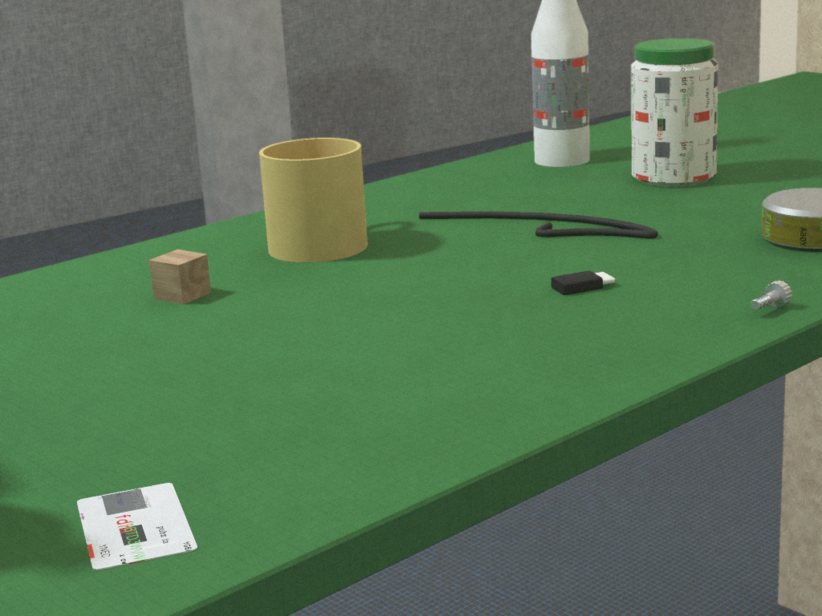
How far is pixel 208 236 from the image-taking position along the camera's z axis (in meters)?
1.304

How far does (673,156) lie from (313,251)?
0.392 metres

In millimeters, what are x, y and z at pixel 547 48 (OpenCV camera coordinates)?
(143, -272, 1454)

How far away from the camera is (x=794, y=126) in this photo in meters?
1.618

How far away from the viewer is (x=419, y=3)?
17.698 feet

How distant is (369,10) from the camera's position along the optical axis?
5.274m

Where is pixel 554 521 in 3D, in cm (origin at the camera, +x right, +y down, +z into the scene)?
(26.3, 39.3, 255.2)

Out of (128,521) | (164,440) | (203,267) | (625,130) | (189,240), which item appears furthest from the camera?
(625,130)

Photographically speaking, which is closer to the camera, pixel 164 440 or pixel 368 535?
pixel 368 535

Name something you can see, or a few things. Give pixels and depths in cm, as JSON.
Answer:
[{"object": "mug", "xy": [314, 199], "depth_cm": 118.6}, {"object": "card", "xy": [135, 526], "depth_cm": 75.0}]

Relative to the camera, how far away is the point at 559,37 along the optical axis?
1447 mm

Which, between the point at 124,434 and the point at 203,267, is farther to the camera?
the point at 203,267

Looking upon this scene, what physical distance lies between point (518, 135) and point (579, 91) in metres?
4.360

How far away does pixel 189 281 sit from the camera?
43.90 inches

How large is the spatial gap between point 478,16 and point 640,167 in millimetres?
4303

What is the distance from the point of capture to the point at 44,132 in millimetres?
4669

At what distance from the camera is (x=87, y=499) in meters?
0.785

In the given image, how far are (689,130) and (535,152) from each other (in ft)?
0.674
